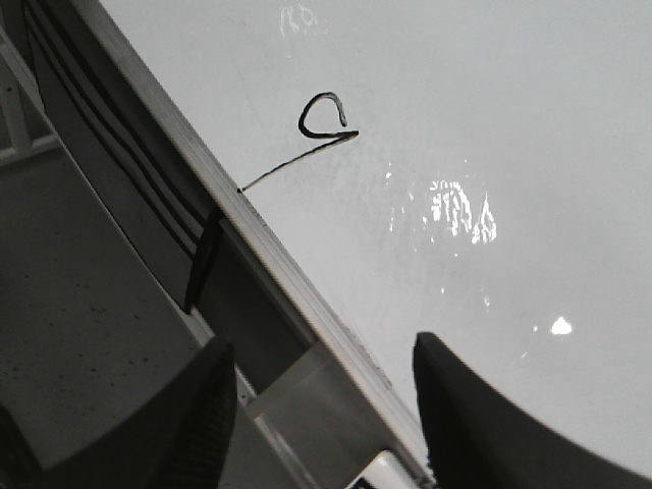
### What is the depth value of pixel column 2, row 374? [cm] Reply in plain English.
The distance from the camera to pixel column 2, row 374 is 99.2 cm.

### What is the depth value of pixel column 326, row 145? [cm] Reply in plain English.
The distance from the camera to pixel column 326, row 145 is 33.8 cm.

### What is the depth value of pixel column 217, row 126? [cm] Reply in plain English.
The distance from the camera to pixel column 217, row 126 is 36.5 cm.

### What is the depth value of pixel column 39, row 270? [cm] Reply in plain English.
The distance from the camera to pixel column 39, row 270 is 111.0 cm.

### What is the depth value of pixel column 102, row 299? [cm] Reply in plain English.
The distance from the camera to pixel column 102, row 299 is 112.5 cm.

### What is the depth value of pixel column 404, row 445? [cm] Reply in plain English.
The distance from the camera to pixel column 404, row 445 is 32.6 cm.

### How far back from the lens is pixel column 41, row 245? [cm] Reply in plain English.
The camera depth at pixel column 41, row 245 is 113.7 cm.

